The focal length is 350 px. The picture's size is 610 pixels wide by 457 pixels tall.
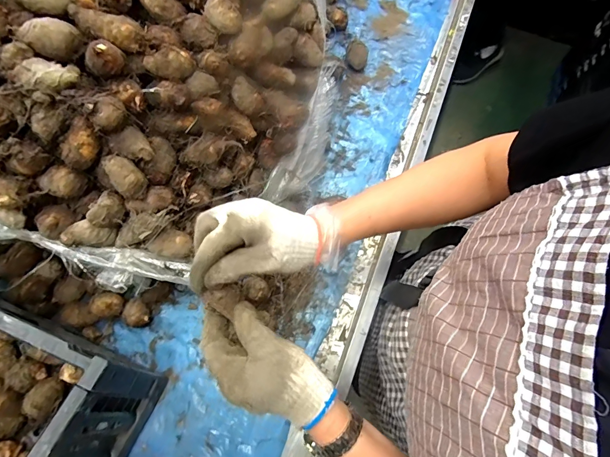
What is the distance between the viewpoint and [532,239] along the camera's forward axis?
240mm

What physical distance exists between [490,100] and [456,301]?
5.208 ft

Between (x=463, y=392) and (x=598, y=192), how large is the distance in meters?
0.154

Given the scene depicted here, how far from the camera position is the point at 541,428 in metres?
0.189

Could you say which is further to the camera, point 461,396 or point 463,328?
point 463,328

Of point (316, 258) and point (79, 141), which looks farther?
point (79, 141)

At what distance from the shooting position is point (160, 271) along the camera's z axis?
0.457 metres

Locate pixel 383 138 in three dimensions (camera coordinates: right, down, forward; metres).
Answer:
(0.142, -0.162, 0.629)

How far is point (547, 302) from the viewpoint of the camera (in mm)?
210

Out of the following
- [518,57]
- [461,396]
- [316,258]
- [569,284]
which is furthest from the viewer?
[518,57]

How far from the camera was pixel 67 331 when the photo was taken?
1.665ft

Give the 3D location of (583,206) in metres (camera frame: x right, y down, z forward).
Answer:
(0.174, -0.014, 0.216)

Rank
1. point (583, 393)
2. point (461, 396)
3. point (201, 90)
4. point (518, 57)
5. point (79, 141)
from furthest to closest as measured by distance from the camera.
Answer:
1. point (518, 57)
2. point (201, 90)
3. point (79, 141)
4. point (461, 396)
5. point (583, 393)

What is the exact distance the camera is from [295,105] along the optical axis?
518 mm

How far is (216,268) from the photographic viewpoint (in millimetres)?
326

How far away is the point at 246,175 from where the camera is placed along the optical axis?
1.645 ft

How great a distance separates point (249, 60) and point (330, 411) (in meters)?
0.429

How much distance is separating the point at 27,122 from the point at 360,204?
367 millimetres

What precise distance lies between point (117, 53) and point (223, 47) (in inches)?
4.82

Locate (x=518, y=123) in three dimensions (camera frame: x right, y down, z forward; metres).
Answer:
(0.985, -0.484, 1.600)

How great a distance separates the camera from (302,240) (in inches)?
13.64

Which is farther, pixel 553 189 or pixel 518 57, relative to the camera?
pixel 518 57

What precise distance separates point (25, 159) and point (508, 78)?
173.6 centimetres
